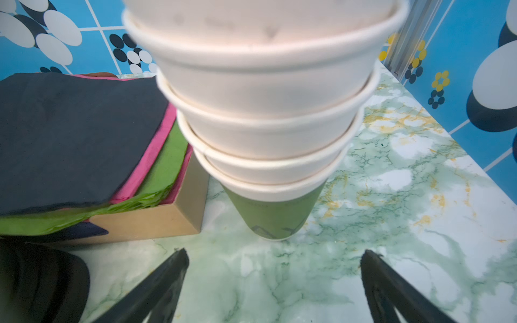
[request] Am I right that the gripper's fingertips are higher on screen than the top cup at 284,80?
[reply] No.
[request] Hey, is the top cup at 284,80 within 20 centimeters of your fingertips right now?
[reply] Yes.
